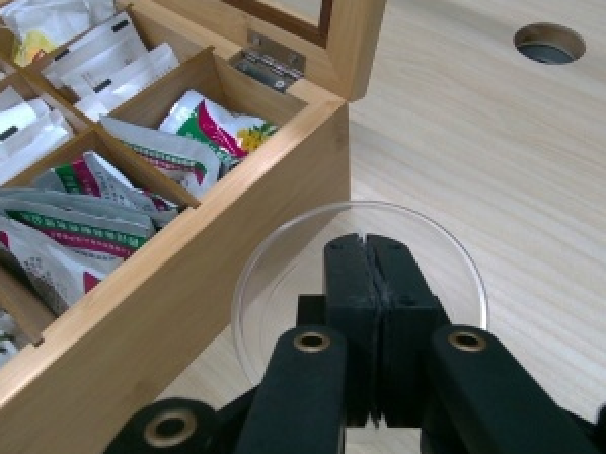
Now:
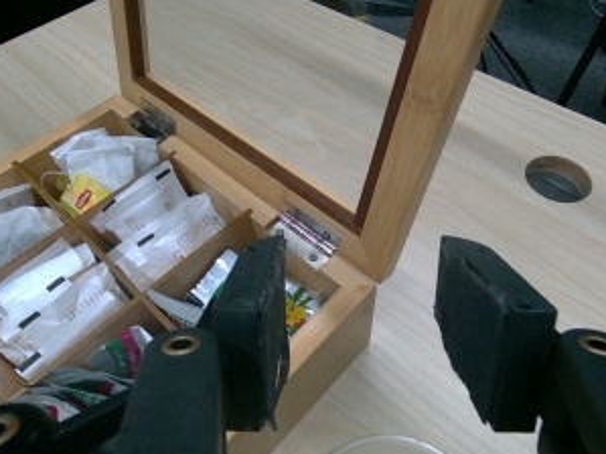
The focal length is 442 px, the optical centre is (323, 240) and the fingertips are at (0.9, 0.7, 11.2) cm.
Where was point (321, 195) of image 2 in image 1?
[283, 14]
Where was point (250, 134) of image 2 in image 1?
out of view
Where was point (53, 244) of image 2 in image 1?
[2, 92]
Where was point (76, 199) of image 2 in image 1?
[29, 61]
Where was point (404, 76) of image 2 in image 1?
out of view
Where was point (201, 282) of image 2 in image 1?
[165, 121]
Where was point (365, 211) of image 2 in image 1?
[328, 18]
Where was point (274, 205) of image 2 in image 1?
[238, 41]
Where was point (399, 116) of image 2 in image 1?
out of view
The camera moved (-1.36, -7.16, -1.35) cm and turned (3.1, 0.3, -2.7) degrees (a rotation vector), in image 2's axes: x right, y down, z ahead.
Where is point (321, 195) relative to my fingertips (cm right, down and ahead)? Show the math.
Match in image 1: (283, 14)
Lens distortion: small
With the camera's turn undone = (283, 14) rotated by (-3.1, -0.3, 2.7) degrees = (292, 42)
Shift in y = 42 - 195 = -153 px
Pixels from centre = 42 - 240 = -198 px
Depth = (focal length × move down - pixels from centre × move ahead) / shift = (442 × (-7.16) - (-198) × (-1.35)) / (-153) = (-3164.72 - 267.3) / (-153) = -3432.02 / (-153) = 22.4 cm
Right of the camera = (x - centre x) × depth / focal length = (321 - 323) × 22.4 / 442 = -0.1 cm
Down from the camera = (y - centre y) × depth / focal length = (195 - 240) × 22.4 / 442 = -2.3 cm
From the fingertips = (right, down, depth) - fingertips = (-0.1, -2.3, 22.4) - (0.9, 0.7, 11.2) = (-1.0, -3.0, 11.2) cm
Is that point where the fingertips would close? no
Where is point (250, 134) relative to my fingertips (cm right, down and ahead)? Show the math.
Match in image 1: out of view, so can't triangulate
Depth by eye ≈ 24.0 cm
Right of the camera = (x - centre x) × depth / focal length = (250 - 323) × 24.0 / 442 = -4.0 cm
Down from the camera = (y - centre y) × depth / focal length = (134 - 240) × 24.0 / 442 = -5.8 cm
From the fingertips = (right, down, depth) - fingertips = (-4.0, -5.8, 24.0) - (0.9, 0.7, 11.2) = (-4.9, -6.5, 12.8) cm
Is that point where the fingertips would close? no
